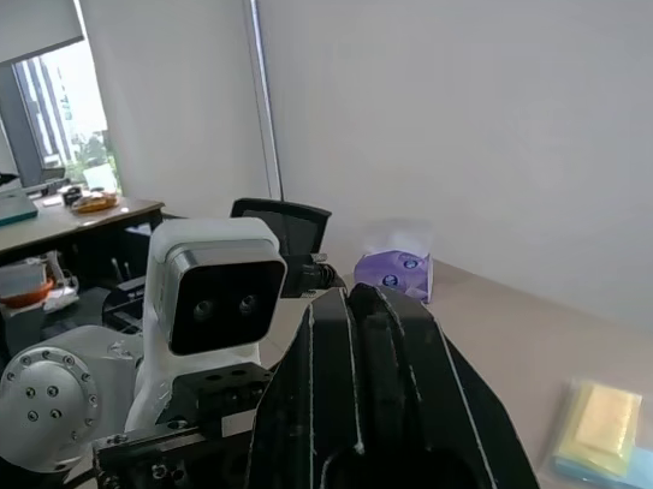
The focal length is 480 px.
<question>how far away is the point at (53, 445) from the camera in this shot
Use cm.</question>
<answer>around 23.4 cm</answer>
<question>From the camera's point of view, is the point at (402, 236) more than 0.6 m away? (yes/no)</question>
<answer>yes</answer>
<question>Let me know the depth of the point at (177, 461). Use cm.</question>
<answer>around 14.0 cm</answer>
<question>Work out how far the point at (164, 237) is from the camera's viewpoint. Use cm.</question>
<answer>around 16.3 cm</answer>
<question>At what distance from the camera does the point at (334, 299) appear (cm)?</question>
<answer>around 8.4 cm</answer>
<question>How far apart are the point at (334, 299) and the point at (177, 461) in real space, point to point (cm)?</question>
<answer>around 9.2 cm</answer>
